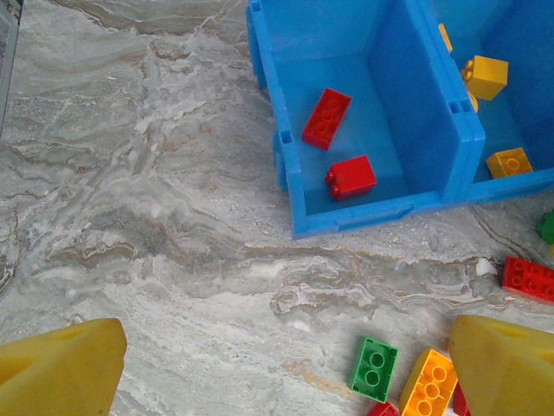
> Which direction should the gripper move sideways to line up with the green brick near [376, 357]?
Right
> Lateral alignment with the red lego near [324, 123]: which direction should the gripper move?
Right
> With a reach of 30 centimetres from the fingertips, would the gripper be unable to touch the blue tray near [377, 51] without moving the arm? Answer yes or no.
Yes
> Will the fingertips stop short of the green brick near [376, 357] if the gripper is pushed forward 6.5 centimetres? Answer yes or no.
Yes
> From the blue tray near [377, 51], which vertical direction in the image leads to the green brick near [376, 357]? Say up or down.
Down
